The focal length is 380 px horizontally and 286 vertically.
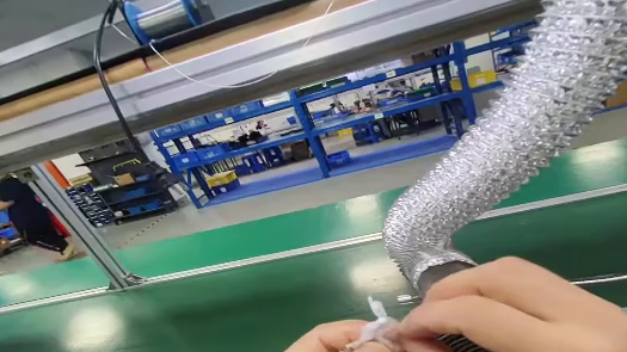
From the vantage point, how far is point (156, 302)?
3.171 feet

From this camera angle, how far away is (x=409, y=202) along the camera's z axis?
0.43m

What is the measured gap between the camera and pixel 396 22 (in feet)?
1.24

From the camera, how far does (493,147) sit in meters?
0.36

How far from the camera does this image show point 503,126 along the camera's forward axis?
347 mm

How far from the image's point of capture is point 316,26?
1.229 feet

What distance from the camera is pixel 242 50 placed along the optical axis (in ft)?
1.24
